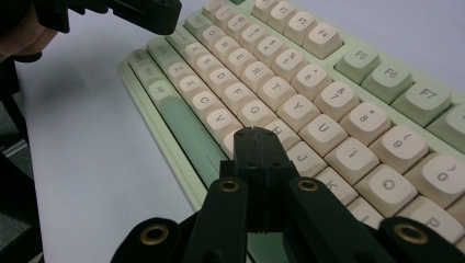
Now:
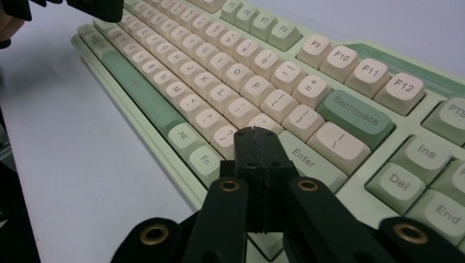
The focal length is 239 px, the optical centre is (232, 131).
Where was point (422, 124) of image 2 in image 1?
out of view
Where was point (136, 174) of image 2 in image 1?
out of view
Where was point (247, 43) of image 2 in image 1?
[402, 133]
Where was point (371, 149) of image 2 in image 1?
out of view
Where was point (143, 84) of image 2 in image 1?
hidden
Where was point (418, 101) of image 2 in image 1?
out of view
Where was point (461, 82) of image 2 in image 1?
out of view
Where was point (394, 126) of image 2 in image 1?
out of view
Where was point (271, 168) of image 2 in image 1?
on the gripper
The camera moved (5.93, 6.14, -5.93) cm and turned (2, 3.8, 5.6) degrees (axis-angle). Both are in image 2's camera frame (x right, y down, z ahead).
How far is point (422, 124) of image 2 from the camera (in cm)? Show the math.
In image 1: out of view, so can't triangulate
Depth ≈ 12.3 cm
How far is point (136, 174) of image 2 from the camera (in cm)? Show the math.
In image 1: out of view, so can't triangulate
Depth ≈ 17.1 cm
